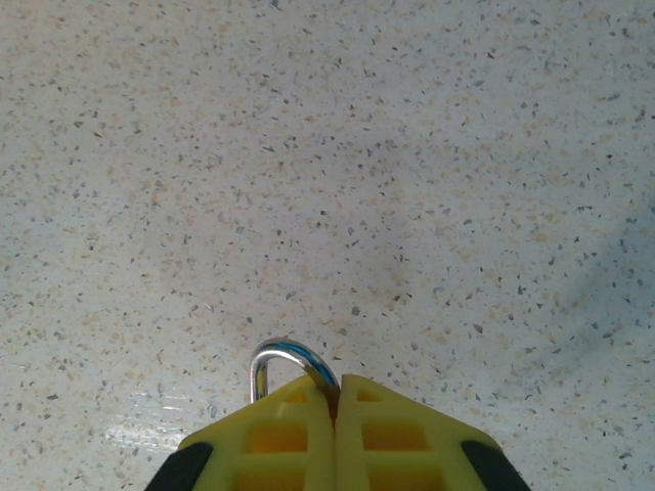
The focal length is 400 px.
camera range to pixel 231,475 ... 5.8 cm
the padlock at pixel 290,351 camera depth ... 9.1 cm
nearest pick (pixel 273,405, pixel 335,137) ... pixel 273,405
